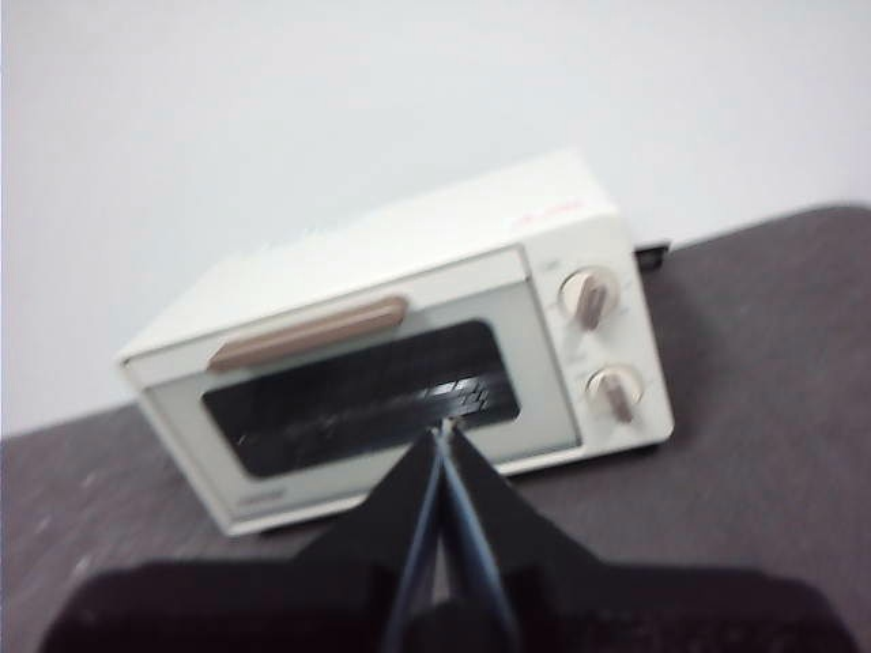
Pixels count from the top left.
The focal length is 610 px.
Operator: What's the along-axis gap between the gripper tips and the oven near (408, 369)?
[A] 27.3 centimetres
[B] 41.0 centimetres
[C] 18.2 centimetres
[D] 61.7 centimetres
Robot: [A]
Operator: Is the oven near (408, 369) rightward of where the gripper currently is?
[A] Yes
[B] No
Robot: [B]
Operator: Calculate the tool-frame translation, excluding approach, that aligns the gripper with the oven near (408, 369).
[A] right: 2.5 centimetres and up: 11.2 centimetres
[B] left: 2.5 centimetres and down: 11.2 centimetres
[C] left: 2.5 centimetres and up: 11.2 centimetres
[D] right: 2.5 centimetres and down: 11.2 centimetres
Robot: [B]
